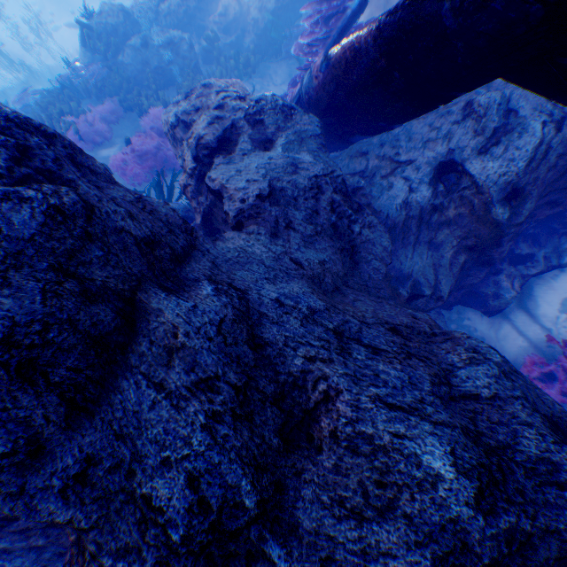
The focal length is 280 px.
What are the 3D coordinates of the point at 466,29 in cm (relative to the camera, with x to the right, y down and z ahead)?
(118, -164, 183)

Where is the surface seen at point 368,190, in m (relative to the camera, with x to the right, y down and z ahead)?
(1.30, -1.43, 4.35)

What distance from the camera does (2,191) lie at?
5.35ft

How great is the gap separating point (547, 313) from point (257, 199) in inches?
237

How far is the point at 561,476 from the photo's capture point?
1690 mm

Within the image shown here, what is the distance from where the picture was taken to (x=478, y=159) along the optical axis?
367cm

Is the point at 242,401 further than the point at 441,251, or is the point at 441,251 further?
the point at 441,251

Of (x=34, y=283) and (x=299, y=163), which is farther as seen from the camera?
(x=299, y=163)

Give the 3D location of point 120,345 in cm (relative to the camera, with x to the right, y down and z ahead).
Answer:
(-105, 40, 183)

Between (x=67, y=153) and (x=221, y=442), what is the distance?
2.60 meters

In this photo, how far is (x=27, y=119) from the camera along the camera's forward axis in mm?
2229

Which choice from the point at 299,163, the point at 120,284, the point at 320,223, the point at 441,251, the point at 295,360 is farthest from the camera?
the point at 441,251

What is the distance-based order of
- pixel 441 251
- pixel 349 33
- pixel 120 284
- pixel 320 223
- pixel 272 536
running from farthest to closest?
pixel 349 33, pixel 441 251, pixel 320 223, pixel 120 284, pixel 272 536

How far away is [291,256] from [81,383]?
6.50 feet

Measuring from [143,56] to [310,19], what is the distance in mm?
7153

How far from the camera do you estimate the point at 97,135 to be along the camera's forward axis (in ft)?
29.3

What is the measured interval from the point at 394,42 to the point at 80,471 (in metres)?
3.68

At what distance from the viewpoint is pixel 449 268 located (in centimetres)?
450

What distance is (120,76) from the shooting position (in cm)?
1036

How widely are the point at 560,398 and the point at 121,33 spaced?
55.6 ft

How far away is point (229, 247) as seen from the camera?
9.17 ft

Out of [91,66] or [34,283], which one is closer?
[34,283]

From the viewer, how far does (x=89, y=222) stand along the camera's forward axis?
192 centimetres
